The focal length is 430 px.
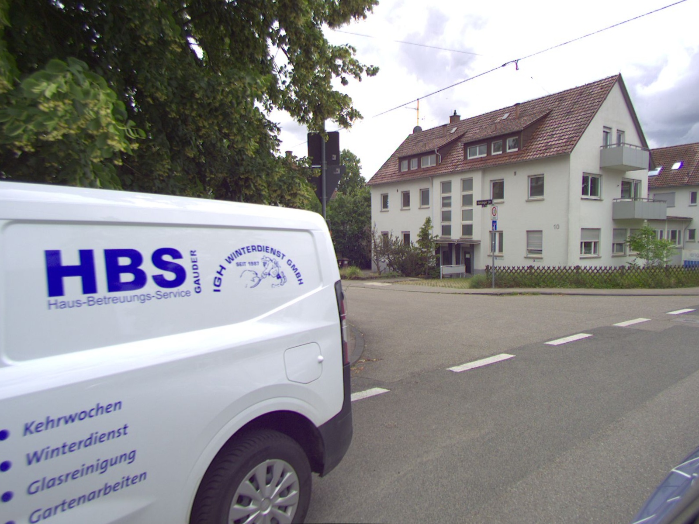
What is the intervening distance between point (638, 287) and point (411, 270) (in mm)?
11879

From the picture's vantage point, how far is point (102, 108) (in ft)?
7.70

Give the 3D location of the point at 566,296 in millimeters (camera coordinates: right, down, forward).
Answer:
(7477, 1139, 15159)

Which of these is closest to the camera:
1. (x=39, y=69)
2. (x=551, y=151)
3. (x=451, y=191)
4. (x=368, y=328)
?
(x=39, y=69)

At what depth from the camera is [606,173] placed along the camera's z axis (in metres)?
24.5

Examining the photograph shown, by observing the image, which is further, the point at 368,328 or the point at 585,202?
the point at 585,202

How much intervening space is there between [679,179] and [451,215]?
24634mm

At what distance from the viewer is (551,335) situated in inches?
334

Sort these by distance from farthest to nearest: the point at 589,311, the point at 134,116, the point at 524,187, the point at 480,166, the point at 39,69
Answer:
the point at 480,166 → the point at 524,187 → the point at 589,311 → the point at 134,116 → the point at 39,69

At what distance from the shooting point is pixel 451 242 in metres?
28.9

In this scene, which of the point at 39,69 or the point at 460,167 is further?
the point at 460,167

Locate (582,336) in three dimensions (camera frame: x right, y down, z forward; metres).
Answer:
(4.36, 1.35, 8.27)

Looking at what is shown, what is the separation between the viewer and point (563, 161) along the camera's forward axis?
22.9 meters

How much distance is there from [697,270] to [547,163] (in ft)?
27.9

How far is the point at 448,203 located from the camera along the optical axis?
29537 mm

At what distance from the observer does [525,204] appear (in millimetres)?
24879

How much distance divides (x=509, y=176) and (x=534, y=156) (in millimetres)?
2191

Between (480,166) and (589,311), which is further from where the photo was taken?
(480,166)

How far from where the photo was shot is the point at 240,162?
4994 mm

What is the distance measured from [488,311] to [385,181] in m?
23.6

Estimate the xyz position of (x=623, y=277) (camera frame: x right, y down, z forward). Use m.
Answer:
(10.94, 0.58, 17.63)

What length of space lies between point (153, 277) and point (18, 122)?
1.31 meters

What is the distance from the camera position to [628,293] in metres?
15.8
